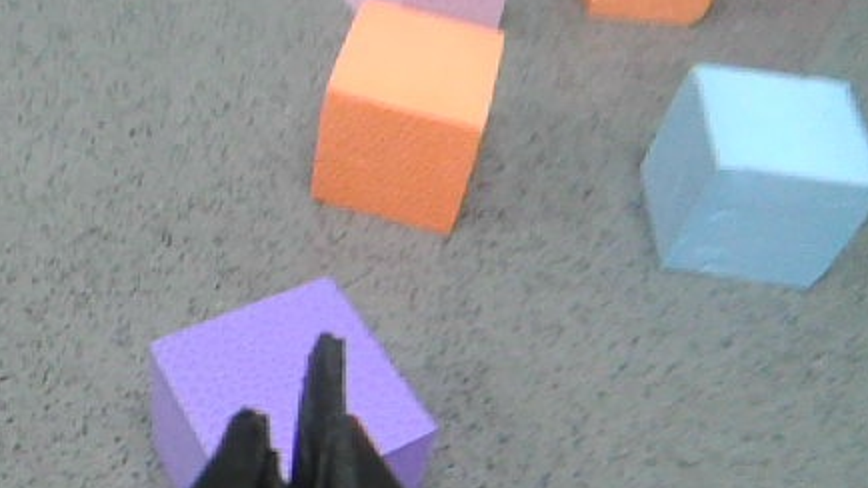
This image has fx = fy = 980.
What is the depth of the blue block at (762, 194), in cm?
38.1
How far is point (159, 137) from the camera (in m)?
0.417
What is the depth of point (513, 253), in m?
0.392
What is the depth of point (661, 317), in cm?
37.8
